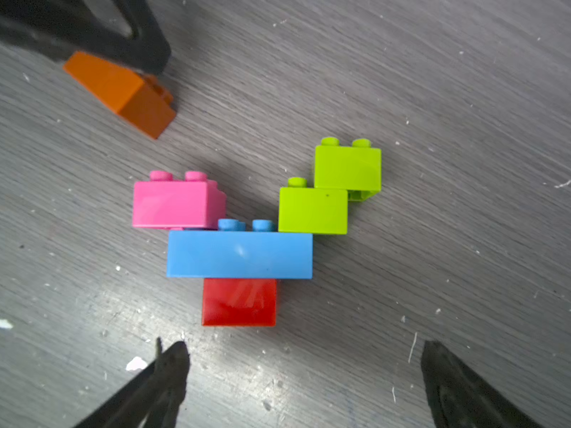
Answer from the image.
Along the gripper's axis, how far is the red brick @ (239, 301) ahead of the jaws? Approx. 15 mm.
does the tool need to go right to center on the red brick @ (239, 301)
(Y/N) N.
